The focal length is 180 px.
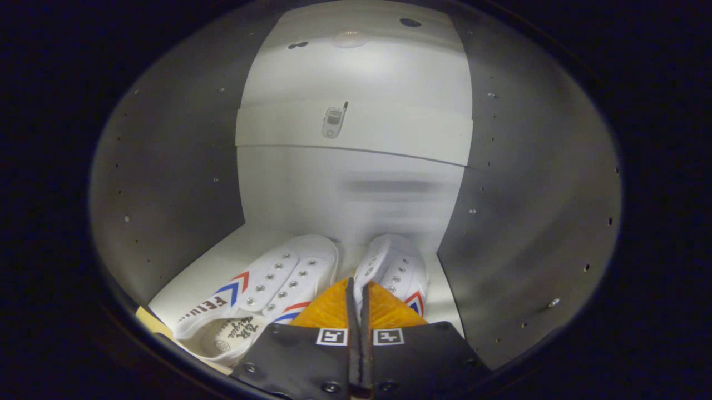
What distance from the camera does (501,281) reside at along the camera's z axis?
98mm

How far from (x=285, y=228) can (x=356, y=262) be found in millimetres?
137

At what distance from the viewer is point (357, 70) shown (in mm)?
175

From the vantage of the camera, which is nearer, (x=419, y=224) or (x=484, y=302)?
(x=484, y=302)

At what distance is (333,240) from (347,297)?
173 mm

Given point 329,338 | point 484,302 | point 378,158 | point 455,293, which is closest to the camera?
point 329,338

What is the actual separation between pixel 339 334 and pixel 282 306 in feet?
0.24

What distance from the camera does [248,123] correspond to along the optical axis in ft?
0.71

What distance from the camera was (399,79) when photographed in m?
0.17

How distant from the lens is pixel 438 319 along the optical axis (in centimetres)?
14.1

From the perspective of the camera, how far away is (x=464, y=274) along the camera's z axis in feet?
0.53

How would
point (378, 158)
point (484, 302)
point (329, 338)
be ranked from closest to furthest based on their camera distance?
point (329, 338)
point (484, 302)
point (378, 158)

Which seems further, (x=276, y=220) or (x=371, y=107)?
(x=276, y=220)

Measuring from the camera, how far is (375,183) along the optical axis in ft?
0.78

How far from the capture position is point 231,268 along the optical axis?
0.572ft

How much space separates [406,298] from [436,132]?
0.22 meters

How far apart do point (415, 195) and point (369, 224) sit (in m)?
0.08

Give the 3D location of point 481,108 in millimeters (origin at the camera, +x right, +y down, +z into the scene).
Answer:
(142, -133, 145)

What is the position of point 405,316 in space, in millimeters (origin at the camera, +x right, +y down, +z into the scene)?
(26, 73, 86)

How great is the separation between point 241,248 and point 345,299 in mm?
198

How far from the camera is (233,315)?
0.09m

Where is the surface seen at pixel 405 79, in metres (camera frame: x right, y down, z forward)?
(0.058, -0.190, 0.174)

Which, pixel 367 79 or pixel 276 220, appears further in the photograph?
pixel 276 220
